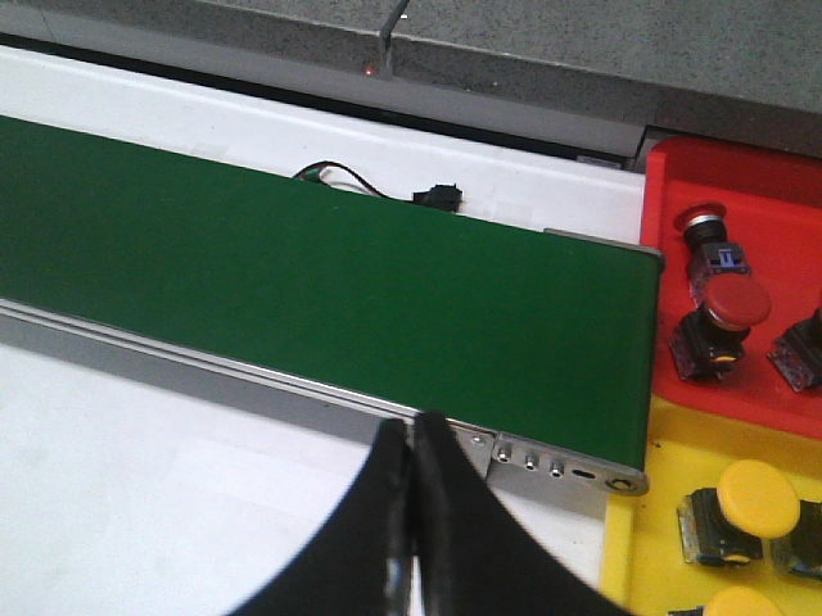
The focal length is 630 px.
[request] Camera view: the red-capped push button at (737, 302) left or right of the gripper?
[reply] Pretty sure it's right.
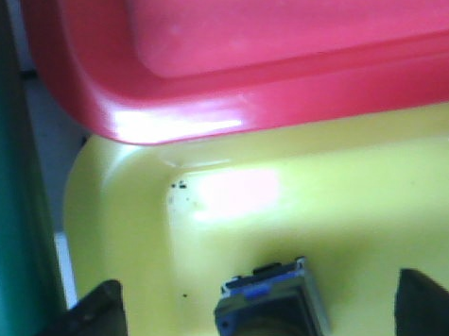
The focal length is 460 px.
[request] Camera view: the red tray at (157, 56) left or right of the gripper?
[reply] Pretty sure it's left.
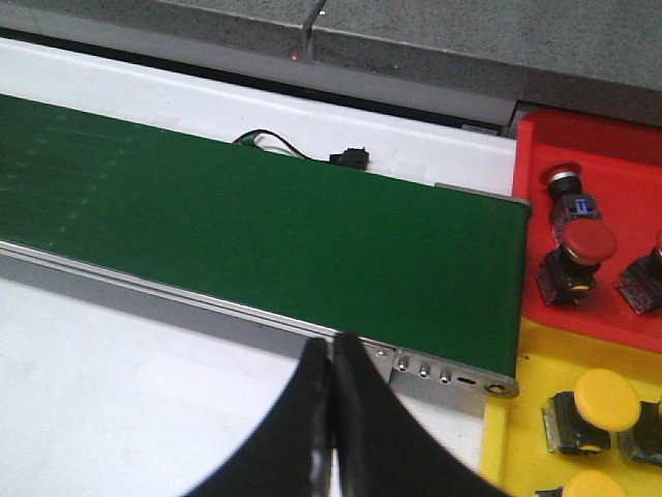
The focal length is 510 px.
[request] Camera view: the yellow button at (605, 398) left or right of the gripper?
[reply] Pretty sure it's right.
